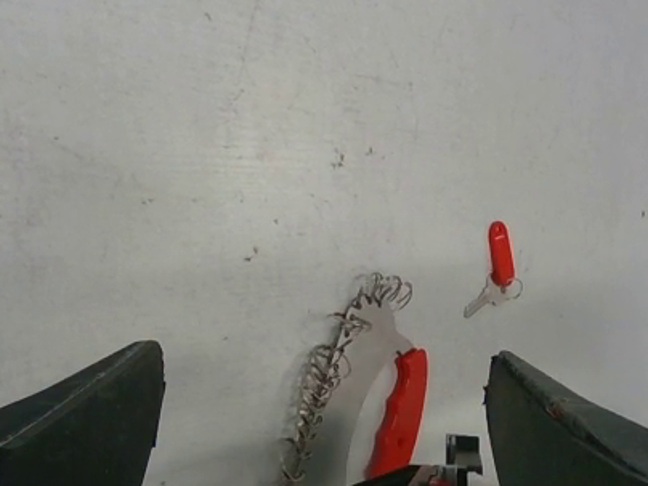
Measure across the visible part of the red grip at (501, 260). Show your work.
Real size ~ 4.9 cm
Endpoints: (499, 221), (504, 287)
Size in pixels = sqrt((504 - 499)**2 + (287 - 221)**2) = 66 px
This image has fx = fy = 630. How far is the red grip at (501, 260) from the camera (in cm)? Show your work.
Depth = focal length * real size / size in pixels = 630 * 4.9 / 66 = 46.8 cm
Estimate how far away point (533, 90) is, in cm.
49.4
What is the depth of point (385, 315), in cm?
38.5
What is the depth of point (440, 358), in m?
0.42
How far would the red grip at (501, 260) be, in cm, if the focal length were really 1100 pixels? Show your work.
Depth = focal length * real size / size in pixels = 1100 * 4.9 / 66 = 81.7 cm
